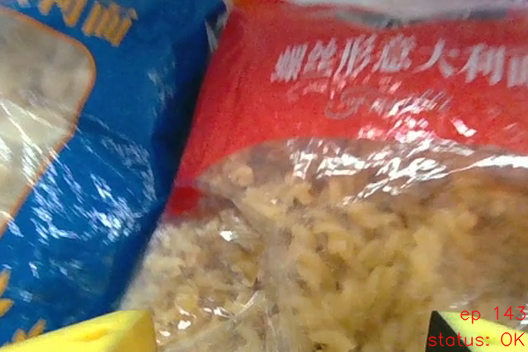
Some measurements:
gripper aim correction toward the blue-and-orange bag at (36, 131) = 8.8 cm left, 0.8 cm up
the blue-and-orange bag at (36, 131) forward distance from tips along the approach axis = 8.3 cm
